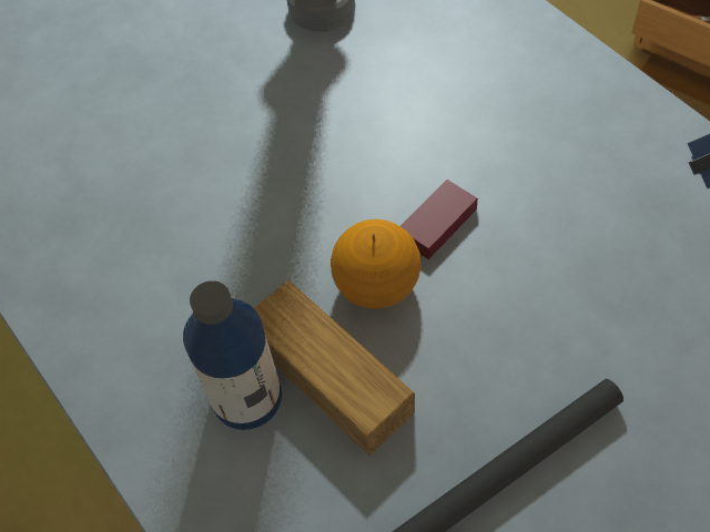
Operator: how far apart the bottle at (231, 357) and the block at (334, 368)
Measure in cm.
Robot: 12
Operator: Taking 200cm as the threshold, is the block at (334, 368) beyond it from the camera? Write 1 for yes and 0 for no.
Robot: 0
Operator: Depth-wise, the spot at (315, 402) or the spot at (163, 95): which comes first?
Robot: spot at (315, 402)
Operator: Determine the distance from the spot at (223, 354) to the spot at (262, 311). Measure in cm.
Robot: 13
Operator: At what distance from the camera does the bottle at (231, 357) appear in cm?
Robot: 71
